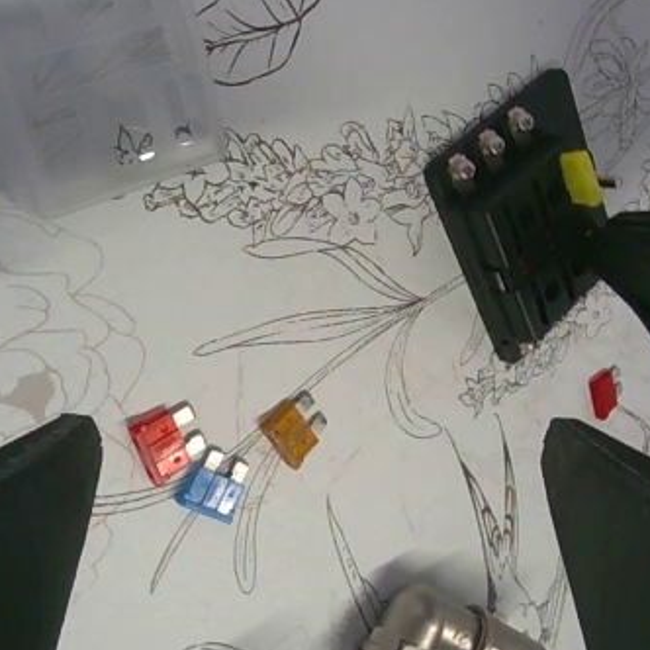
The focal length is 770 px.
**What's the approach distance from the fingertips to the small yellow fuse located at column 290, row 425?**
2.0in.

